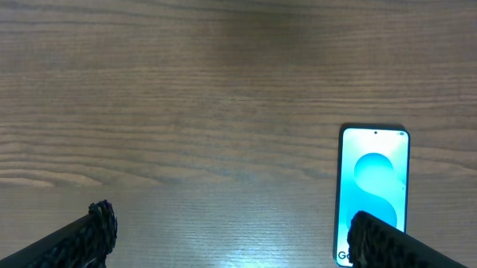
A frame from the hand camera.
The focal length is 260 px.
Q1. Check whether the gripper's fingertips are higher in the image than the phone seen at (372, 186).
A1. No.

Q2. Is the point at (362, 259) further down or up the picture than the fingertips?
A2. Down.

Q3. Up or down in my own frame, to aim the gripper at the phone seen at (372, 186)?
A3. Down.

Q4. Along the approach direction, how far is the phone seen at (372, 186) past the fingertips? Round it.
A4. Approx. 6 in.

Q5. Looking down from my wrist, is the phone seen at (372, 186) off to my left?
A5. No.

